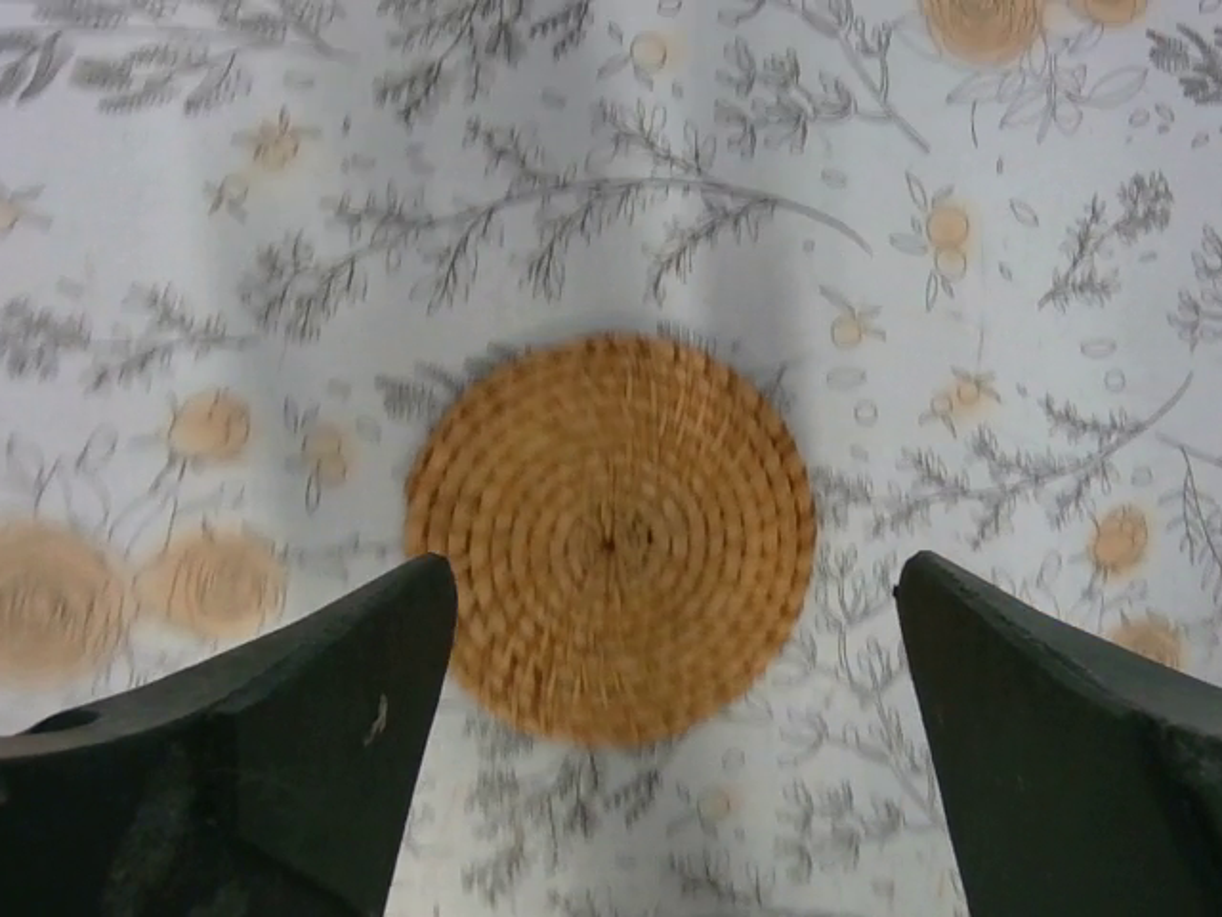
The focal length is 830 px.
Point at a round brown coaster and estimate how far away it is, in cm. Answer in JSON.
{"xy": [613, 497], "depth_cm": 21.4}
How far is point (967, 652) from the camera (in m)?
0.115
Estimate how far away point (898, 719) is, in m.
0.237
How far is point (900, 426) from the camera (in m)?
0.232
